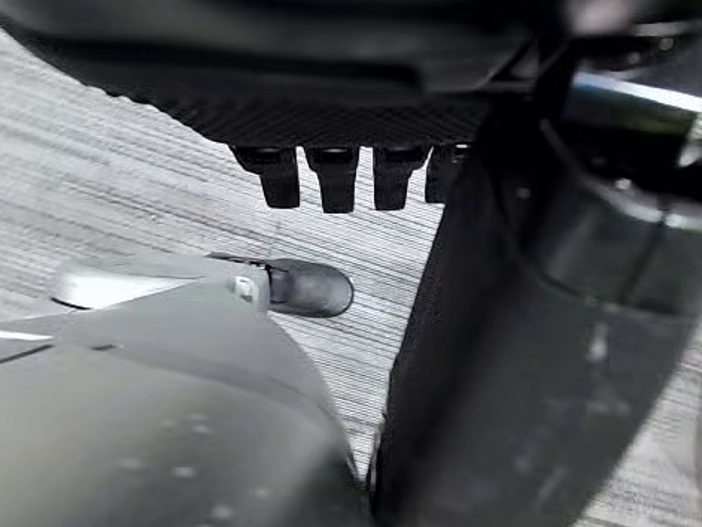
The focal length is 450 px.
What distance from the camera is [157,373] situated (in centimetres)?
11.8

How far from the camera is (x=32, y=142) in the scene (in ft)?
1.88

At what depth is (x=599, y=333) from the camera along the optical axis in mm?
48

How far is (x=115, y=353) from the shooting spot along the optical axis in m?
0.13

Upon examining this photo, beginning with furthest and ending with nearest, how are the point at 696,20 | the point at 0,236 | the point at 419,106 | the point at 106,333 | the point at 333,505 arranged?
the point at 0,236, the point at 106,333, the point at 333,505, the point at 419,106, the point at 696,20

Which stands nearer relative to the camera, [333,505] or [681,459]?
[333,505]

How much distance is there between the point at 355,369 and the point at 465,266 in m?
0.55

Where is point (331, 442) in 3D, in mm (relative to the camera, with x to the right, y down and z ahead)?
(-5, 45, 114)

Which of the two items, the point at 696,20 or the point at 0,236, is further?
the point at 0,236

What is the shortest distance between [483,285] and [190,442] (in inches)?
2.69

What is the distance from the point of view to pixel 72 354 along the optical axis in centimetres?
12.3

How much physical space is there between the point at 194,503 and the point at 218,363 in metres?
0.06

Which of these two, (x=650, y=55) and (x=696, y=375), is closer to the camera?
(x=650, y=55)

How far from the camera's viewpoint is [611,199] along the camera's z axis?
0.139 ft

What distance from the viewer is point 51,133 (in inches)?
22.58

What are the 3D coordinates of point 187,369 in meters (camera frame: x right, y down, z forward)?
(-0.045, 0.029, 0.125)

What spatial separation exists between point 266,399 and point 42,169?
596mm

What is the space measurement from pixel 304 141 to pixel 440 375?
0.05m

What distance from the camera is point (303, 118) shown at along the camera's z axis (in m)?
0.08

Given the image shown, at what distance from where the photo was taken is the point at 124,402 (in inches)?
3.97

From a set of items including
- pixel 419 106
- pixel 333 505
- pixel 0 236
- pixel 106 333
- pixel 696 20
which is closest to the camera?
pixel 696 20

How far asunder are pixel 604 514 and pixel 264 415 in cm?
68.8

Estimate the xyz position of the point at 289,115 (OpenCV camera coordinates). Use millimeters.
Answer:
(-10, -25, 77)
